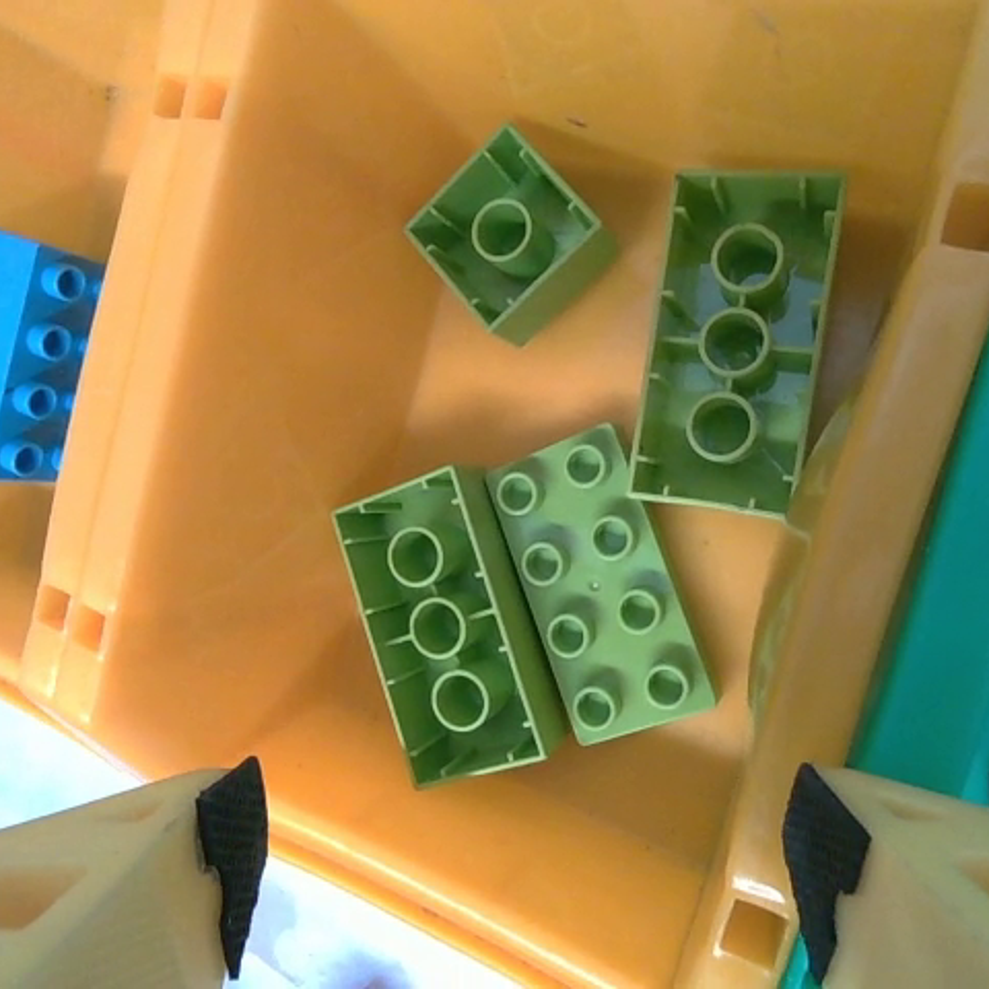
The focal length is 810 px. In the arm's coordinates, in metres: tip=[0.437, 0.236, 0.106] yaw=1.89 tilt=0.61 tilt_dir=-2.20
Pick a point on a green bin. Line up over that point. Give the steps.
Green bin: at (971, 514)
Where the gripper would land: (661, 689)
Offset right in the image ≈ 0.049 m
Offset up in the image ≈ 0.034 m
Image right, in the arm's axes = (cos(yaw), sin(yaw)) = (cos(1.89), sin(1.89)) = (-0.314, 0.949)
Image up, in the arm's axes = (-sin(yaw), cos(yaw)) = (-0.949, -0.314)
Move = offset right * image right + offset up * image up = 0.049 * (-0.314, 0.949) + 0.034 * (-0.949, -0.314) = (-0.048, 0.036) m
New position = tip + move = (0.437, 0.236) + (-0.048, 0.036) = (0.389, 0.272) m
Distance to move = sqrt((-0.048)^2 + 0.036^2) = 0.060 m
Lined up before the move (within 0.02 m)? 0.060 >= 0.02, so no
